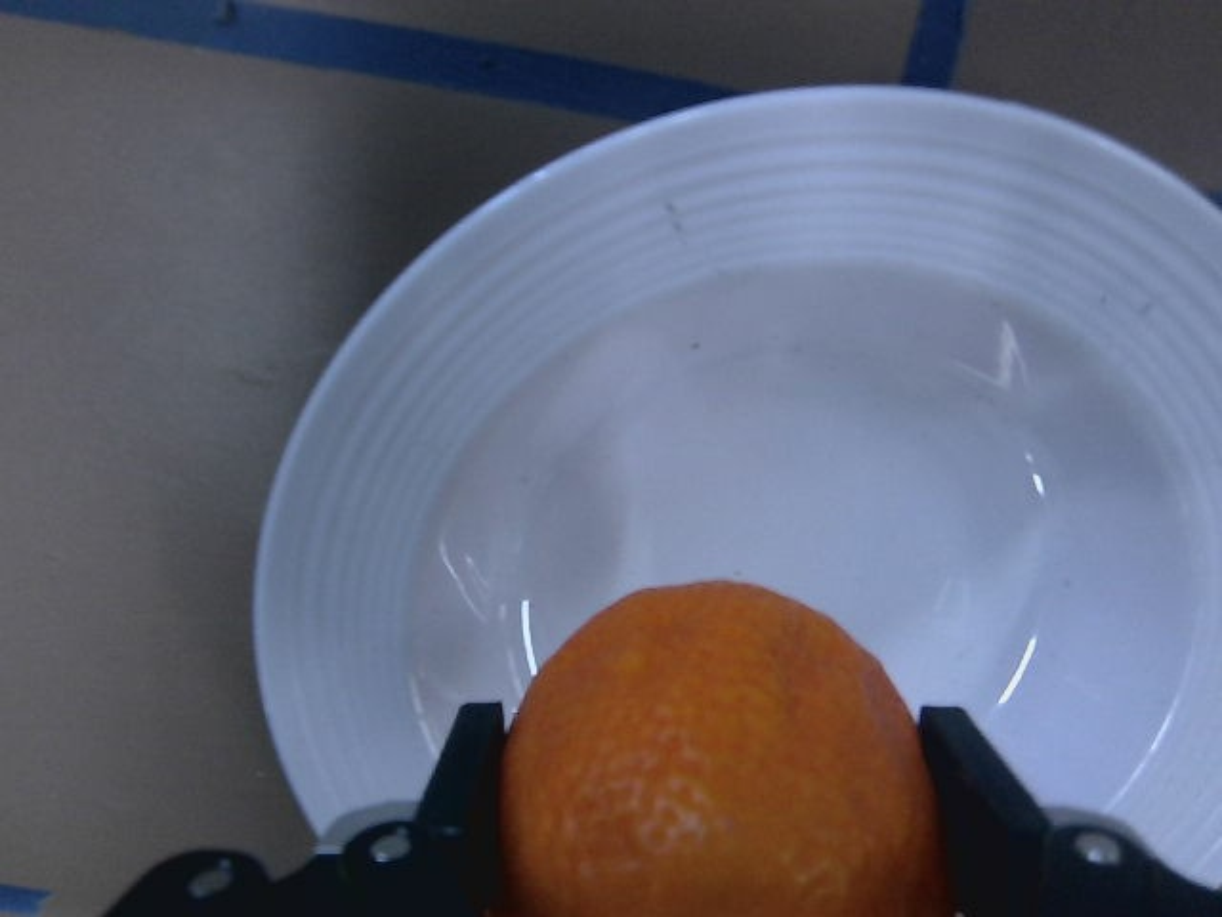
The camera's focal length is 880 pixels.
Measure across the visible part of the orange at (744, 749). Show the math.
Real size ≈ 6.2 cm
Edges: (506, 749), (919, 749)
Size in the image = 919 - 506 = 413 px
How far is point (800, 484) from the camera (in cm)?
19.0
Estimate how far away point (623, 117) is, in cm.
16.7
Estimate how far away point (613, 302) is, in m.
0.174
